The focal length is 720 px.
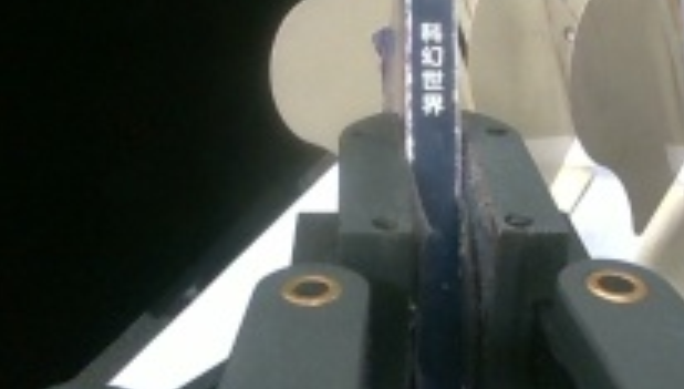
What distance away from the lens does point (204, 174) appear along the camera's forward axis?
144.0cm

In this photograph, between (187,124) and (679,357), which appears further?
(187,124)

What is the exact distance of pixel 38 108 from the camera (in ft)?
3.832

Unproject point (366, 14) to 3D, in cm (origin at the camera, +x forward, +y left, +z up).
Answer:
(40.2, -1.4, 10.2)

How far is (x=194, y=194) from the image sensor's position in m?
1.435

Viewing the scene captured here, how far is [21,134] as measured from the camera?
3.791 ft

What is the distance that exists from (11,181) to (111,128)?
190 mm

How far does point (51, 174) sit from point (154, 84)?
24.1cm

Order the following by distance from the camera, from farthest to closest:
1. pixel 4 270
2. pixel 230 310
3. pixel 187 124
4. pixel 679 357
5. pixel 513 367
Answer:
pixel 187 124 → pixel 4 270 → pixel 230 310 → pixel 513 367 → pixel 679 357

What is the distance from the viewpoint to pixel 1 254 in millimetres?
1170

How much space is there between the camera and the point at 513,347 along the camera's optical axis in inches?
3.22

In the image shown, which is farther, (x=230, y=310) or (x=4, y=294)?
(x=4, y=294)

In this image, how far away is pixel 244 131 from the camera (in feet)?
4.872

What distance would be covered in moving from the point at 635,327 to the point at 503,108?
1.335 feet

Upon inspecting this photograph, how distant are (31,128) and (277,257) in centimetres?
82.5

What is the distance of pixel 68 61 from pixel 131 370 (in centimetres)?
86.1

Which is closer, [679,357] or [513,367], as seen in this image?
[679,357]

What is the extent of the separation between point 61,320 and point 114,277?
115 mm

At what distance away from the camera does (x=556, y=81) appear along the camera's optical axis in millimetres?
421

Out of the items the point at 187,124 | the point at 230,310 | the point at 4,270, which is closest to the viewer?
the point at 230,310

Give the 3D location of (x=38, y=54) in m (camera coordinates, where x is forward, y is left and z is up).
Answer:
(1.150, 0.487, 0.224)

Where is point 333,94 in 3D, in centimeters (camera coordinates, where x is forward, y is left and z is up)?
(39.4, 0.4, 5.5)

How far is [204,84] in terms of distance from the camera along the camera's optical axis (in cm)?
139.2
